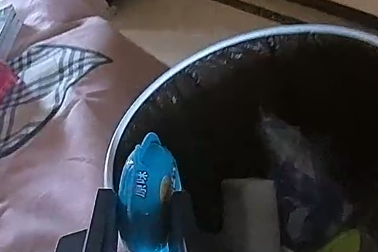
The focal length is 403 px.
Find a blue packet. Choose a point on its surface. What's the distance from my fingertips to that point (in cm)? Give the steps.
Where the fingertips would meet: pixel (140, 208), depth ~ 12.9 cm
Blue packet: pixel (145, 194), depth ~ 10.8 cm
Forward = object depth - fingertip depth = 10.8 - 12.9 = -2.1 cm
Right of the fingertips ~ 0.1 cm
Down from the fingertips ~ -1.0 cm
Total distance = sqrt(forward**2 + right**2 + down**2) = sqrt((-2.1)**2 + 0.1**2 + (-1.0)**2) = 2.3 cm
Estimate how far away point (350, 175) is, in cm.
25.3
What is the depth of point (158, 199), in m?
0.108
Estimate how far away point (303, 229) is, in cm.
25.7
